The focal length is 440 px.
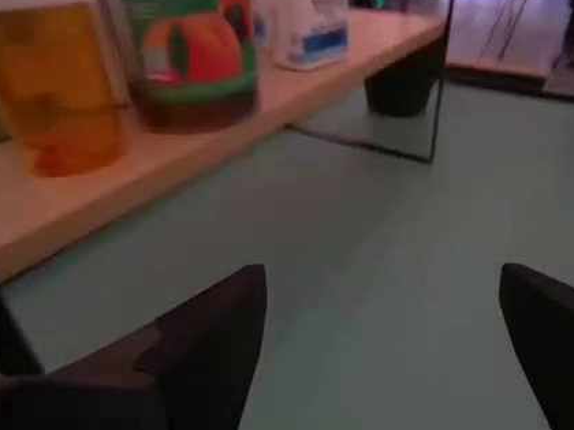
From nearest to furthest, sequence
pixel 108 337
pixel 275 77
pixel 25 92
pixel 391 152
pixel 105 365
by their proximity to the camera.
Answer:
pixel 105 365, pixel 25 92, pixel 275 77, pixel 108 337, pixel 391 152

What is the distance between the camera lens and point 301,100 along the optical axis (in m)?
0.255

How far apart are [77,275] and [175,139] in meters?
0.208

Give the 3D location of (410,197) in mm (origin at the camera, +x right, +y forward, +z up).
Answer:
(119, 414, 17)

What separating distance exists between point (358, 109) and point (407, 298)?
1.165 feet

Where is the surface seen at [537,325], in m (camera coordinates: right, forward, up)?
(0.050, 0.083, -0.022)

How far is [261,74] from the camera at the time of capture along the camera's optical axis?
278 mm

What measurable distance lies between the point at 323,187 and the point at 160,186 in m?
0.263

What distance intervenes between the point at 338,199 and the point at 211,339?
35.2 cm

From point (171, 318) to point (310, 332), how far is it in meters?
0.225

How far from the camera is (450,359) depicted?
0.263m

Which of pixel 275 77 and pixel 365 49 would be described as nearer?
pixel 275 77

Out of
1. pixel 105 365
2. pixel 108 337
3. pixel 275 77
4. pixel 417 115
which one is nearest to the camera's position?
pixel 105 365

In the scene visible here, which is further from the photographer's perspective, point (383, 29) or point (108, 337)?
point (383, 29)

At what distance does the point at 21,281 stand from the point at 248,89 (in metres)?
0.261

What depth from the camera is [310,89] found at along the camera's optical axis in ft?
0.852

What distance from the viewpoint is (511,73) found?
25.68 inches

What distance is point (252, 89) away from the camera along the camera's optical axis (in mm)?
215

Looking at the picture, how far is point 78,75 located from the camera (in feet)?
0.574

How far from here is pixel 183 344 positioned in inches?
2.73

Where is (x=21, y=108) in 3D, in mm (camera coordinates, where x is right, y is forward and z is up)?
(-97, 176, 40)

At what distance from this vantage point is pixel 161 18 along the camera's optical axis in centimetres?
18.1

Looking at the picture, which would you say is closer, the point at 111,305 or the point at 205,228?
the point at 111,305
